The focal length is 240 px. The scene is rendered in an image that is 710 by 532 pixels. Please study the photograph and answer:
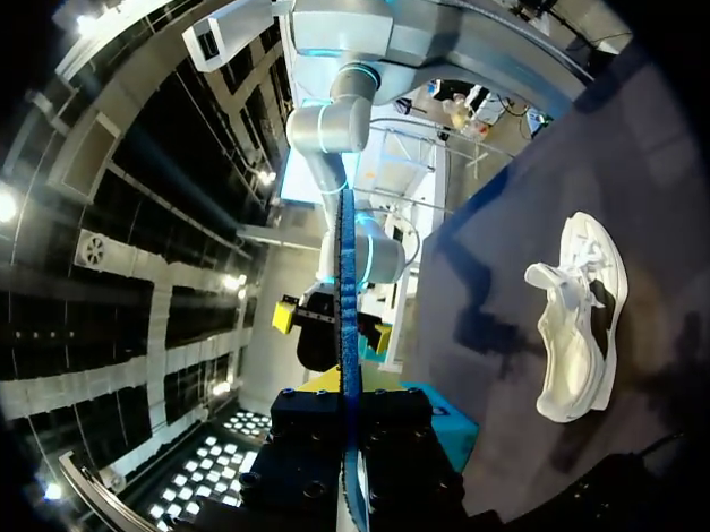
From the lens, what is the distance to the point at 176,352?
3993mm

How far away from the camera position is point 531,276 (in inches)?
8.49

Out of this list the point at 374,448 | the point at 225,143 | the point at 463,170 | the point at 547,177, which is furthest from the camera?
the point at 225,143

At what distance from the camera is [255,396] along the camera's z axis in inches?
253.16

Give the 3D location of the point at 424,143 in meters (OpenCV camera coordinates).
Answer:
(0.999, -1.792, 3.057)

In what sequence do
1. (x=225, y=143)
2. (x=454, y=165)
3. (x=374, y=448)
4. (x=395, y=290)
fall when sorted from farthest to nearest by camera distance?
(x=225, y=143), (x=454, y=165), (x=395, y=290), (x=374, y=448)

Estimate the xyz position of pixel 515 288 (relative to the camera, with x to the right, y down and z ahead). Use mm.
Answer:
(341, 44, 424)

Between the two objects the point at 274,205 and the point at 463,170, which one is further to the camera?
the point at 274,205

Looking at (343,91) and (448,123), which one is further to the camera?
(448,123)

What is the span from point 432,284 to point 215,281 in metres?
5.837

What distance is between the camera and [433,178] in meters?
2.963

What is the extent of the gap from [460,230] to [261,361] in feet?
24.230

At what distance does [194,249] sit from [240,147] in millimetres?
2583

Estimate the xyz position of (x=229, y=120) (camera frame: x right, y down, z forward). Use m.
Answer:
(-2.650, -3.114, 3.881)

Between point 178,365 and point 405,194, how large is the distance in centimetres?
609.7

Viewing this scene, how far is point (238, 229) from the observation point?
19.054ft

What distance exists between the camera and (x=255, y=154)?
5360 millimetres

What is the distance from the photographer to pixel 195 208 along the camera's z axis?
4109mm

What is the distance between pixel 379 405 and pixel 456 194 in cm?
286.8

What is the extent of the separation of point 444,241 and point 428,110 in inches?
99.89

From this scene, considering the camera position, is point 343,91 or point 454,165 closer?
point 343,91

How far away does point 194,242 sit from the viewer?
431.0 centimetres

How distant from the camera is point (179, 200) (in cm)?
360.0
